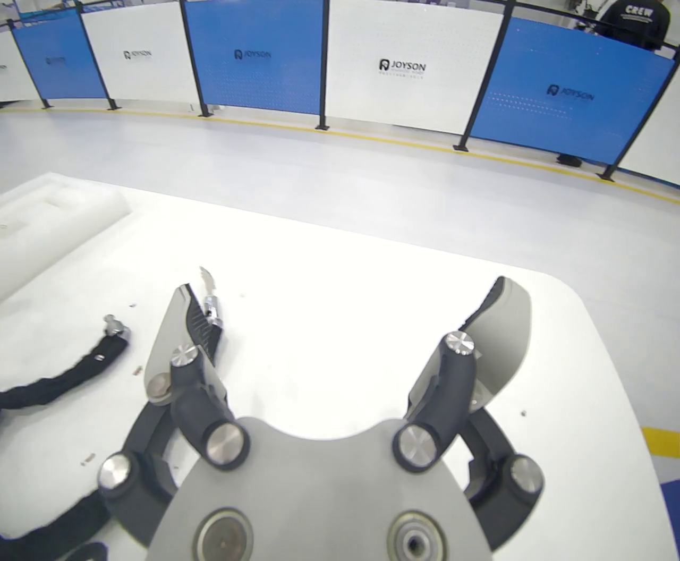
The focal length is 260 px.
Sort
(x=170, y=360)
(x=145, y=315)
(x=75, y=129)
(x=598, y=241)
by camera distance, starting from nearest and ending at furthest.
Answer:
(x=170, y=360)
(x=145, y=315)
(x=598, y=241)
(x=75, y=129)

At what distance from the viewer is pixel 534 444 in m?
0.221

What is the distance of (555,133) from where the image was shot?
218.2 centimetres

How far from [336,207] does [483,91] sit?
1834mm

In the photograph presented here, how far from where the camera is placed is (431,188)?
6.270 ft

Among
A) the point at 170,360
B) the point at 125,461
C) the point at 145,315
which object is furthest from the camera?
the point at 145,315

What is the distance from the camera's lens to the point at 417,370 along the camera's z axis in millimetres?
274

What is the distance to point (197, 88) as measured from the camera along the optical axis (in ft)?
8.927

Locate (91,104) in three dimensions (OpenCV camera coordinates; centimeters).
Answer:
(-301.7, -213.3, 312.3)

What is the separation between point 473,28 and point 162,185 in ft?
8.858

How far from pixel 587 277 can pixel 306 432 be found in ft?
5.981

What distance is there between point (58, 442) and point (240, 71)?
126.25 inches

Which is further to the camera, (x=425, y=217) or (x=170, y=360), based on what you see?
(x=425, y=217)

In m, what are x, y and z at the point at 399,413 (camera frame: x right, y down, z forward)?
(0.070, 0.139, 0.241)

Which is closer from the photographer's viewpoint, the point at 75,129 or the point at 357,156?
the point at 357,156

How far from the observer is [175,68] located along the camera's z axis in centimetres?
262.4

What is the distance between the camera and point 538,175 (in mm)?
2192

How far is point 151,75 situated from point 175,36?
0.560 m

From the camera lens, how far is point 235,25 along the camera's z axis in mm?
2235

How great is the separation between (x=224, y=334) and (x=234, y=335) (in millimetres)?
12

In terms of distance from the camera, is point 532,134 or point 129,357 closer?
point 129,357

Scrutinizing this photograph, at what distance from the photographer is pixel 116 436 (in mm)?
214

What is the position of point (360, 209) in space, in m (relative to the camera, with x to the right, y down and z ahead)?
(0.224, -0.399, 1.684)
